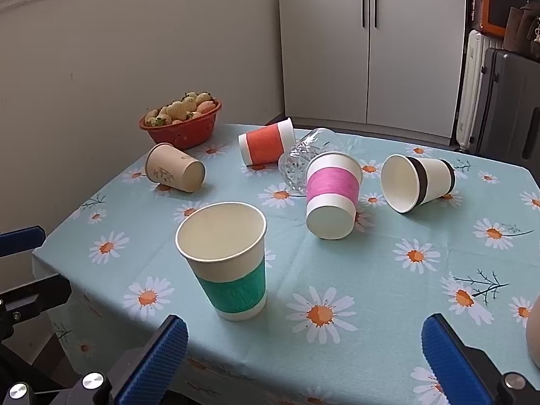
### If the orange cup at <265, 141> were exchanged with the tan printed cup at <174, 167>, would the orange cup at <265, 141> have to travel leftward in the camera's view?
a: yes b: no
a

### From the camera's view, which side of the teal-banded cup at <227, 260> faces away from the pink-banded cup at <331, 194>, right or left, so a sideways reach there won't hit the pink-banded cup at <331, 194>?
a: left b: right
a

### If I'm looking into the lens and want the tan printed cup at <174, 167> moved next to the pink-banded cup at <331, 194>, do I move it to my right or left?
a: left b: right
a

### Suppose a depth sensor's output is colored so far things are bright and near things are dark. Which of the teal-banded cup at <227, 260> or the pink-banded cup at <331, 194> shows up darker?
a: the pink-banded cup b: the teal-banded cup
b

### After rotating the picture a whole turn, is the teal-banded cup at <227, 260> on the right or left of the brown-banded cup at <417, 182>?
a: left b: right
a

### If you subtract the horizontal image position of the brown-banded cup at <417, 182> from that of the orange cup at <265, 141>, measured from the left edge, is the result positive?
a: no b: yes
a

